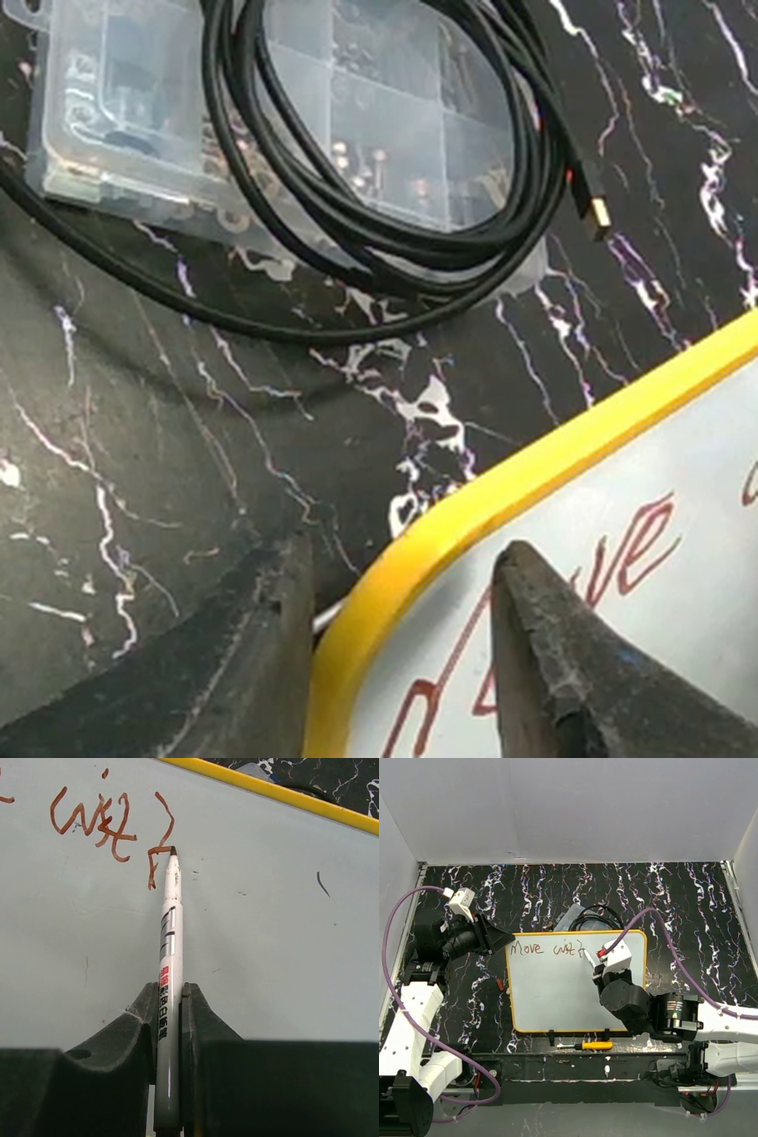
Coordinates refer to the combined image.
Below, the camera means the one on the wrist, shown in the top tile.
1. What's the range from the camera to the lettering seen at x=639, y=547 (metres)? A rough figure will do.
0.20 metres
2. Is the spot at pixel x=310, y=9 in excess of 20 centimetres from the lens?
yes
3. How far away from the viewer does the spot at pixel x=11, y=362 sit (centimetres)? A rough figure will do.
36 centimetres
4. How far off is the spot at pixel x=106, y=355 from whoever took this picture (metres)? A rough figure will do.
0.38 metres
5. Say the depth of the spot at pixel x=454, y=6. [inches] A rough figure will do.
18 inches
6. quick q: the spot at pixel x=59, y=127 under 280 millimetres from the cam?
no
